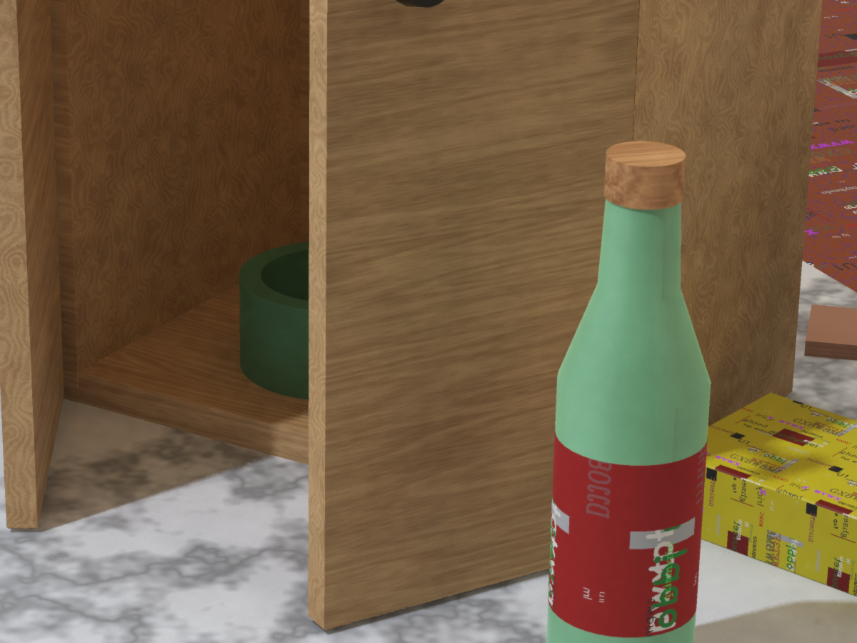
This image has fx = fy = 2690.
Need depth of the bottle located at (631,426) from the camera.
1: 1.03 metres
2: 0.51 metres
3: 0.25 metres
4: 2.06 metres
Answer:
1
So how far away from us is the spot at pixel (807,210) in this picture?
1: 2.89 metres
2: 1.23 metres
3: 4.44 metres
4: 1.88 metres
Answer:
3
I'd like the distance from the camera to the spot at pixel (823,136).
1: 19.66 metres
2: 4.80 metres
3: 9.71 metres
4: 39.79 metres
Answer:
2
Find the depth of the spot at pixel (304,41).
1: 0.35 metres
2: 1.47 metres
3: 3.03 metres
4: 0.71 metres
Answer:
2
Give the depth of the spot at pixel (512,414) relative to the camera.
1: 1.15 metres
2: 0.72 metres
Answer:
1
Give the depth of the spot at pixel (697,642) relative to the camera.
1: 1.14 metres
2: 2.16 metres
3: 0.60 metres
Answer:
1
